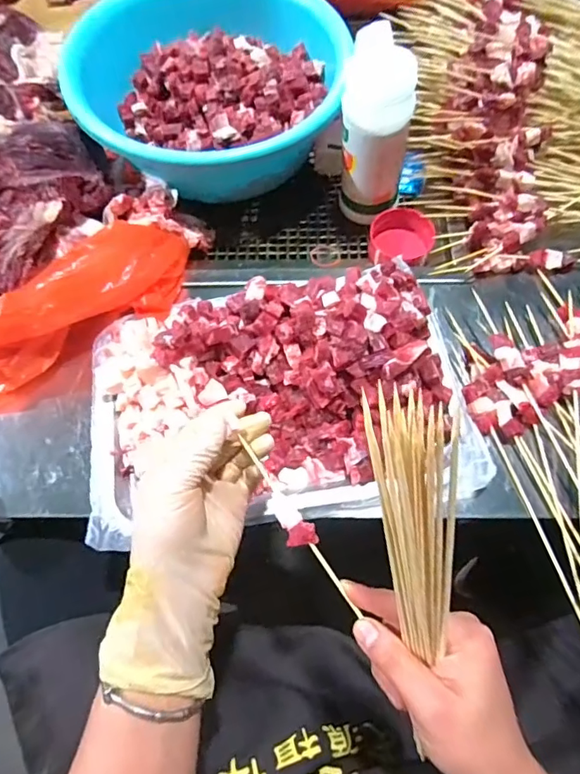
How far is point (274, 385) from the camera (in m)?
0.378
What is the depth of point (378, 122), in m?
0.439
